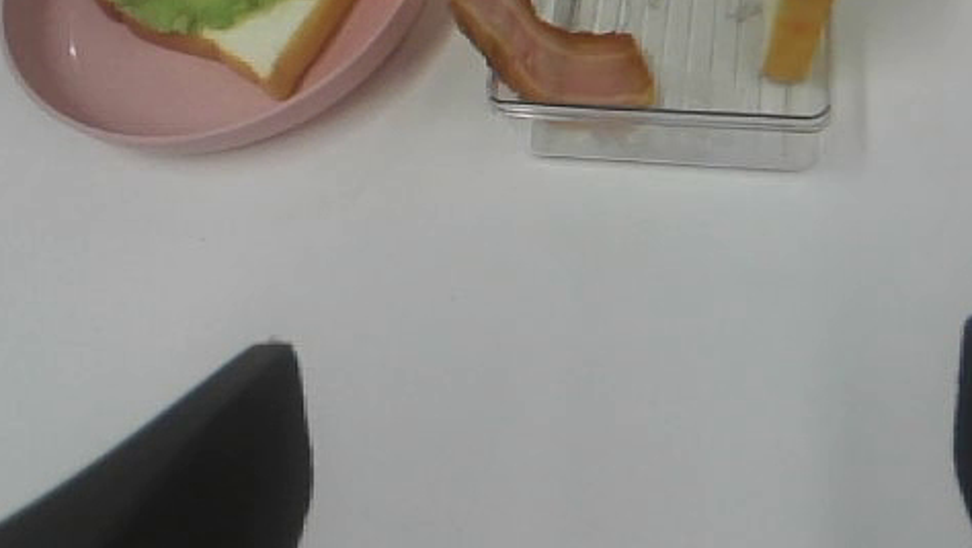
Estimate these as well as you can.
**Side offset from my fingertips to the plate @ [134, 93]? A rough figure will do.**
Close to 21 centimeters to the left.

**How far should the end effector advance along its axis to be level with the plate? A rough figure will do.**
The plate: 35 centimeters.

